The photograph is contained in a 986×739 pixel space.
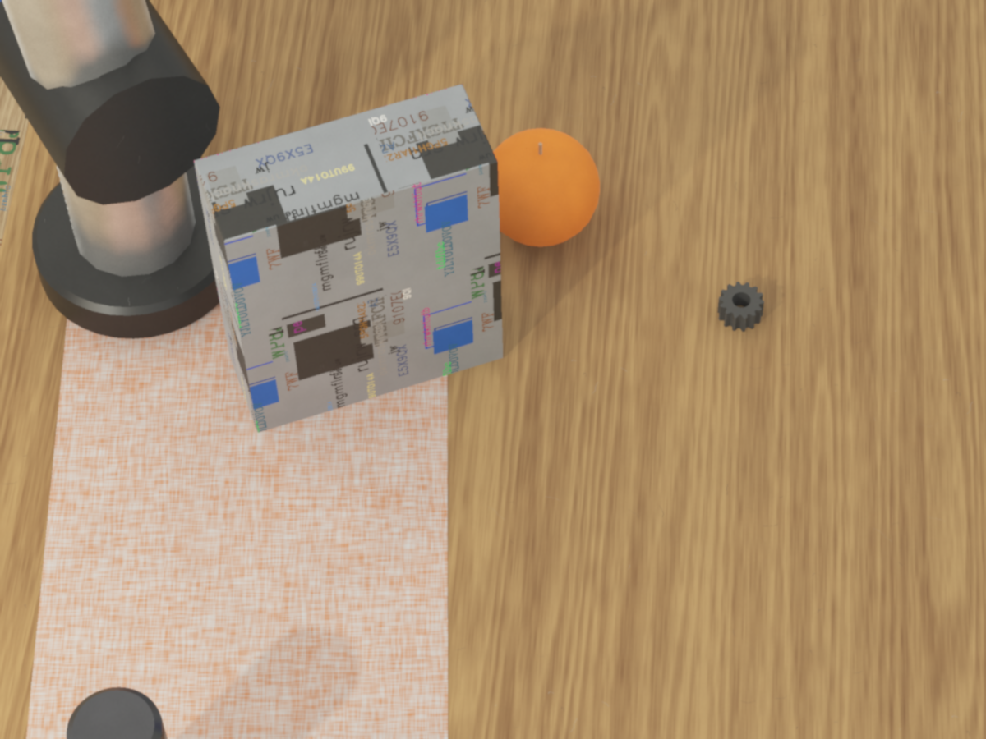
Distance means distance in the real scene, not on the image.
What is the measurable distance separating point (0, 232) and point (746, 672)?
1346mm

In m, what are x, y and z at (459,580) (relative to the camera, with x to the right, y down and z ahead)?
(-0.021, 0.132, 1.630)

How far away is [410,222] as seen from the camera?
5.134ft

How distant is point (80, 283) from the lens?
5.636ft

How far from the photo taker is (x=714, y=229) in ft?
5.832

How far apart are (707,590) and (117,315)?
0.426 metres

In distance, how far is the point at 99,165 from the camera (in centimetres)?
158.3

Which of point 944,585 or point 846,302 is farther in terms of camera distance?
point 846,302

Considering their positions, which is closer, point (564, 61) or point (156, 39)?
point (156, 39)

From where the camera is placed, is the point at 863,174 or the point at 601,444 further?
the point at 863,174

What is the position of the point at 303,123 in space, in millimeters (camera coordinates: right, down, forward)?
(-133, -173, 1835)

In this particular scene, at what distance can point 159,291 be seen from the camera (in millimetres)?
1713

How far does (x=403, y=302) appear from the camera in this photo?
5.347 feet

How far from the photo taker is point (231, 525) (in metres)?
1.654

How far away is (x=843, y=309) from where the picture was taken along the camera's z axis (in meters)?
1.739

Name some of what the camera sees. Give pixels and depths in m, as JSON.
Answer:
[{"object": "gear", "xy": [741, 299], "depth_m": 1.736}]

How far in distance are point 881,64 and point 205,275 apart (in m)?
0.510

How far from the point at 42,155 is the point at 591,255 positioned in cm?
39.3
